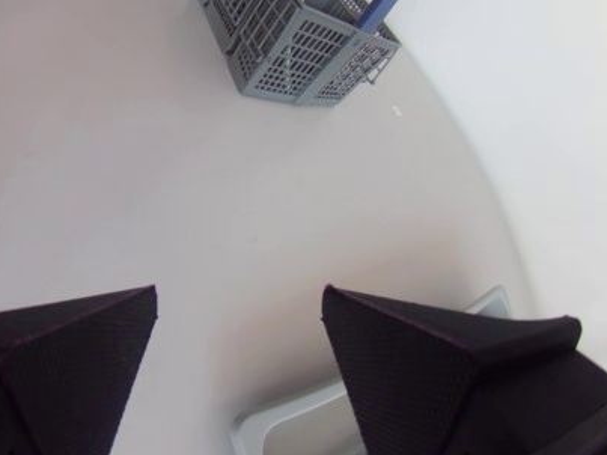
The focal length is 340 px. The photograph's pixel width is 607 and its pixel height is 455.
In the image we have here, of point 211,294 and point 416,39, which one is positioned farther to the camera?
point 416,39

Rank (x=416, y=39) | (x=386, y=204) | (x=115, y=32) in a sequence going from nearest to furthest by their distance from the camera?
1. (x=115, y=32)
2. (x=386, y=204)
3. (x=416, y=39)

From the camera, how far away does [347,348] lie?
3.65 inches

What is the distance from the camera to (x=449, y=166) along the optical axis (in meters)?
0.553

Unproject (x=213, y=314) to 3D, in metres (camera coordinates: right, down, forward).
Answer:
(-0.059, 0.059, 0.218)

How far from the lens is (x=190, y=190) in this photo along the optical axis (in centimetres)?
24.4

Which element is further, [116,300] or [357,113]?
[357,113]

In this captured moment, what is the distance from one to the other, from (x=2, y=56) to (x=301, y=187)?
30.3 cm

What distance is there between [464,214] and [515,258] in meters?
0.226

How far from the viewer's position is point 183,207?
0.235 meters

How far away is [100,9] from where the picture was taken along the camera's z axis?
0.840 feet

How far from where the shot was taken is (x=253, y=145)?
0.983ft

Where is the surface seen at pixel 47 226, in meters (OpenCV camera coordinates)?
(-0.158, 0.002, 0.170)

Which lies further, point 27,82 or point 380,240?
point 380,240

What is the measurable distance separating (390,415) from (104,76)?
0.993 feet

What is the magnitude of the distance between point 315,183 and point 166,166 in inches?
5.67

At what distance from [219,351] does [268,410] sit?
54 mm

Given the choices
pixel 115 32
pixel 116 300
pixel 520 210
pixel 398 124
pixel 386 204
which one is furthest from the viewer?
pixel 520 210

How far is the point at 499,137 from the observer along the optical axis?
64.0cm

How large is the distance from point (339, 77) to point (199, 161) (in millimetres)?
183

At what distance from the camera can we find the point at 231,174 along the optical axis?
0.272 m

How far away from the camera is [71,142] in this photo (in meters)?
0.198

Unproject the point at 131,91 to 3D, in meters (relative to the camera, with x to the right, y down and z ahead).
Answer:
(-0.141, -0.115, 0.245)
